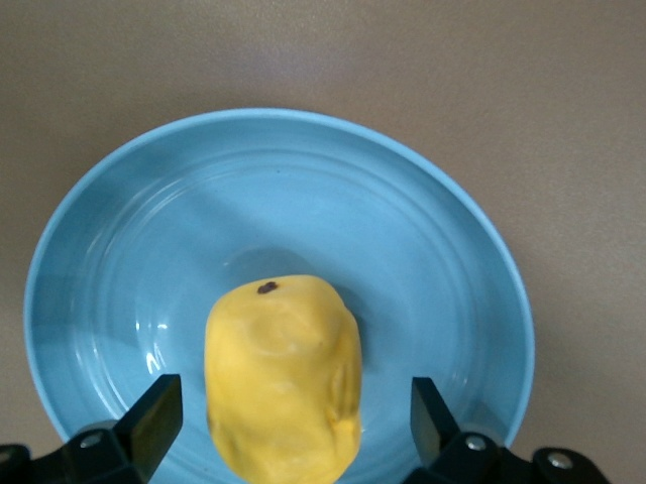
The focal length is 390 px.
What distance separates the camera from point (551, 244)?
15.7cm

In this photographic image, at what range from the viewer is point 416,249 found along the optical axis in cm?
15.3

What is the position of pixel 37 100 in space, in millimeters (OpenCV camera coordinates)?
(-114, -57, 153)

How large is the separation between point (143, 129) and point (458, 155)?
4.88 inches

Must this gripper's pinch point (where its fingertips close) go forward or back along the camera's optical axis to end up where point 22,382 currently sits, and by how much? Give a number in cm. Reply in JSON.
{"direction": "forward", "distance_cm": 2.4}

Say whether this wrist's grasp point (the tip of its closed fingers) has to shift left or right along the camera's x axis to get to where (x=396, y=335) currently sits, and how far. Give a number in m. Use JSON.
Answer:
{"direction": "right", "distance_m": 0.041}

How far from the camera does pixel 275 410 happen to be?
124 millimetres

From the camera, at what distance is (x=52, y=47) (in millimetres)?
148

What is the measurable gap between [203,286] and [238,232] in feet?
0.096

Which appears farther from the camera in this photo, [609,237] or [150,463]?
[609,237]

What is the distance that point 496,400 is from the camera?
0.156 metres

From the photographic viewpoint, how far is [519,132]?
0.146 meters

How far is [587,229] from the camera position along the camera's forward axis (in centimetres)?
15.4

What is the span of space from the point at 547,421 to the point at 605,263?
7.7 centimetres

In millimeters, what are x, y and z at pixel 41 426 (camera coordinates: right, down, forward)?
(-142, 92, 194)

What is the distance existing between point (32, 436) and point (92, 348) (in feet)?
0.244

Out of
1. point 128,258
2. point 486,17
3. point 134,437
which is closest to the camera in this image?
point 134,437

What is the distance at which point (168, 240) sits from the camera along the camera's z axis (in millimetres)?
160

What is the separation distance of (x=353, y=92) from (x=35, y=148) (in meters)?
0.131

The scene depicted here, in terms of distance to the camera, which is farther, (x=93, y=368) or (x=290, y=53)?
(x=93, y=368)

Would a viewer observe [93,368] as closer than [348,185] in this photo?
No

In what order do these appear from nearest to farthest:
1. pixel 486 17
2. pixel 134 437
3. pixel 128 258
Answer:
pixel 134 437 → pixel 486 17 → pixel 128 258

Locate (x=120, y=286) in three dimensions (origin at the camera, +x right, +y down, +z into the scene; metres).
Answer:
(-0.087, 0.018, 0.165)

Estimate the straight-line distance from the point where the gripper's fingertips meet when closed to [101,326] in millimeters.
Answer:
90

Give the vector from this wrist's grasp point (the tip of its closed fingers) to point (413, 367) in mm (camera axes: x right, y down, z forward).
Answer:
(48, -7, 3)

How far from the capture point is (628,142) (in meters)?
0.145

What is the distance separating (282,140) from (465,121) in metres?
0.069
